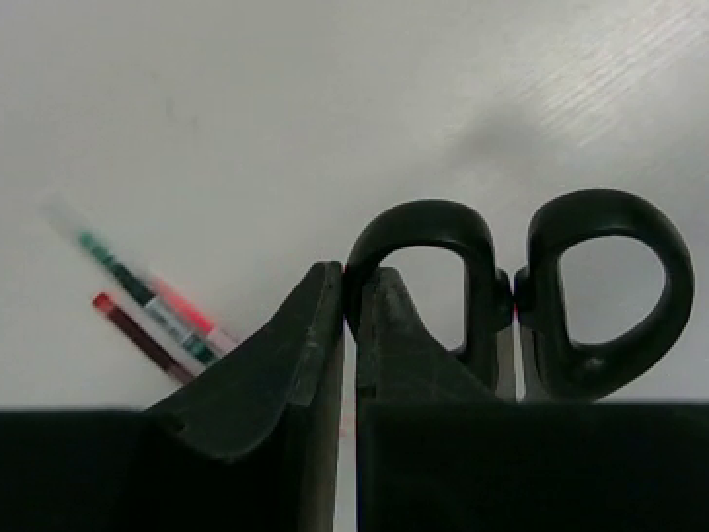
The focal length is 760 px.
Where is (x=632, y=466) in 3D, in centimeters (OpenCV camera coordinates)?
(1.2, 0.9, 3.3)

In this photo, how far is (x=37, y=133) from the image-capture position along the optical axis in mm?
434

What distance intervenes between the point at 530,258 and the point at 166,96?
0.34 m

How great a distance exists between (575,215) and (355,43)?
0.32 metres

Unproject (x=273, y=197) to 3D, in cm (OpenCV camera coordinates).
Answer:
(-4.5, -3.9, 43.0)

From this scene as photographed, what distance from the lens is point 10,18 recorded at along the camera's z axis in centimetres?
43.2

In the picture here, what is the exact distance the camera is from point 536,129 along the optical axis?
0.42 m

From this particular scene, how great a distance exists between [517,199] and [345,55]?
0.415 feet

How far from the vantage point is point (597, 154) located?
1.376 ft

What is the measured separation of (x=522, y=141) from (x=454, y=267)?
0.265 ft

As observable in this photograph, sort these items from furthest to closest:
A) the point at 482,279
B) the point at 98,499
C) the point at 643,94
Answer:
the point at 643,94
the point at 482,279
the point at 98,499

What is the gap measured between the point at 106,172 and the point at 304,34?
0.14 meters

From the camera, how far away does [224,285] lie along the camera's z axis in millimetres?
433

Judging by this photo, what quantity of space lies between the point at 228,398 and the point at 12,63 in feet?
1.36

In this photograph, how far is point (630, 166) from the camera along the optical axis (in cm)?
41.9

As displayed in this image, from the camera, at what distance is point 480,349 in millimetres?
150

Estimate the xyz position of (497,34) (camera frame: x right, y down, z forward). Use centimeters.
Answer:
(8.1, -13.1, 41.9)

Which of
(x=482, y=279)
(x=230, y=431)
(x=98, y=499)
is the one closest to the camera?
(x=98, y=499)

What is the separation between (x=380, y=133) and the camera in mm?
425

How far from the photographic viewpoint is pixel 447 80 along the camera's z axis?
422 mm

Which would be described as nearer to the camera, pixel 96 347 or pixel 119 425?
pixel 119 425

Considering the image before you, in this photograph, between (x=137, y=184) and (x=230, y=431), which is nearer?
(x=230, y=431)

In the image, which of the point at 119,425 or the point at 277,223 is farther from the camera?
the point at 277,223
